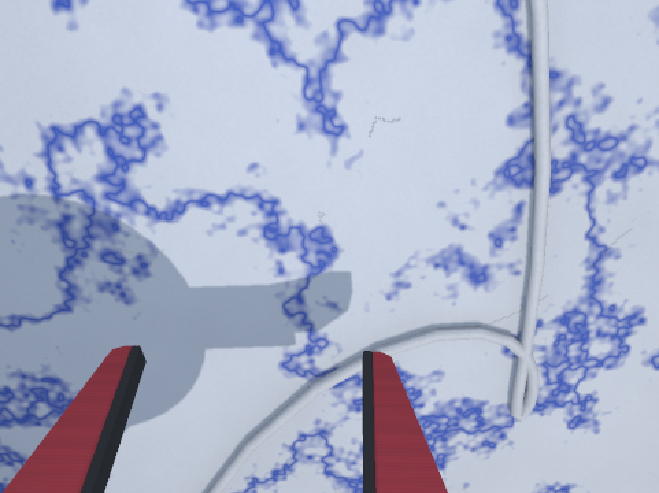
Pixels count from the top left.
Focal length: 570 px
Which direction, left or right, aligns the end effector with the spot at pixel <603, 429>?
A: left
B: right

B

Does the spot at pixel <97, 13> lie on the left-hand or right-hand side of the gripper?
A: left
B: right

A

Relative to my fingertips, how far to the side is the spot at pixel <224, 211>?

9mm left

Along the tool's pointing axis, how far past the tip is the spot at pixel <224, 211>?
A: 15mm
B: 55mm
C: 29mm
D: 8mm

C

